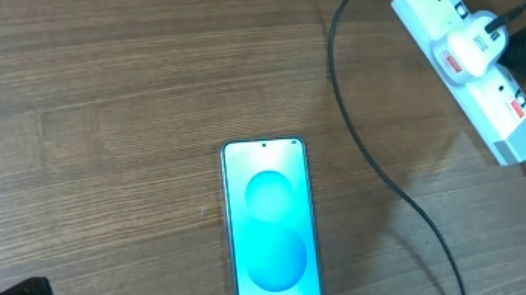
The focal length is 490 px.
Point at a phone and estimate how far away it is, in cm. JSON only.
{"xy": [265, 164], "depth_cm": 39.7}
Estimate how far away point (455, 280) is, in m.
0.453
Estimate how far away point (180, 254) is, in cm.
36.9
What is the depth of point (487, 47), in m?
0.442
